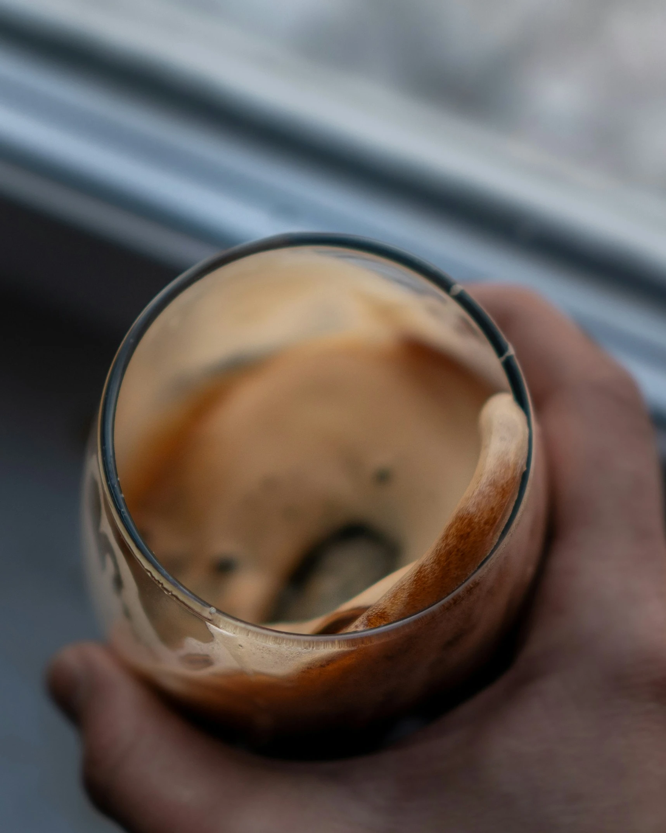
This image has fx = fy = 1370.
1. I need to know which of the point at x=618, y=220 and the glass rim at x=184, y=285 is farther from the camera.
point at x=618, y=220
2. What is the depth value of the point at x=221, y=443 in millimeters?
281
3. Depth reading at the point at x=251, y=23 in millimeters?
348
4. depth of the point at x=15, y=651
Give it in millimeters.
326
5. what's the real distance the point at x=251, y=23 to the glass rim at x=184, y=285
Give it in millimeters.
132
